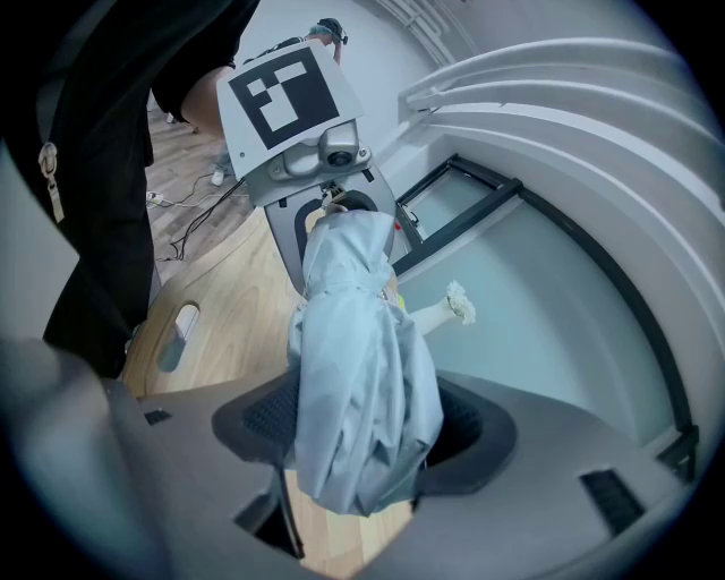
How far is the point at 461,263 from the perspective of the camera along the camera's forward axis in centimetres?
107.8

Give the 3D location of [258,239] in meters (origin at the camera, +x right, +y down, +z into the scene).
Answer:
(-0.276, -0.120, 0.398)

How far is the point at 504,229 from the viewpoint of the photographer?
91.5 cm

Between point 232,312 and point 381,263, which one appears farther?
point 232,312

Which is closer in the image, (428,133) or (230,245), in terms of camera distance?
(230,245)

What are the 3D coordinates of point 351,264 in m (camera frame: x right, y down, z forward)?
(-0.009, -0.015, 0.123)

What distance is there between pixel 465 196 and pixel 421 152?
27.66 inches

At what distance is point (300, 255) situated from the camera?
141 millimetres

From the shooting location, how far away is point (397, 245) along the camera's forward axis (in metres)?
1.63

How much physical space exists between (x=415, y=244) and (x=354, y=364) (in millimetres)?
1431

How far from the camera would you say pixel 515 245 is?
32.49 inches

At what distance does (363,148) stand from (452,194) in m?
1.71

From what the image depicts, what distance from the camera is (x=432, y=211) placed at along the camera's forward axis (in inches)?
59.41

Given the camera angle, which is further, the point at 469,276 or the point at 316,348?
the point at 469,276

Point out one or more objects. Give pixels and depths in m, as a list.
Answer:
- umbrella (357, 374): 0.086 m

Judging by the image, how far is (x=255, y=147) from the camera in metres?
0.07

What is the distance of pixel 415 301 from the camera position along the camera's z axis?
123.0cm

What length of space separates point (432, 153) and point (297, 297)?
1986mm
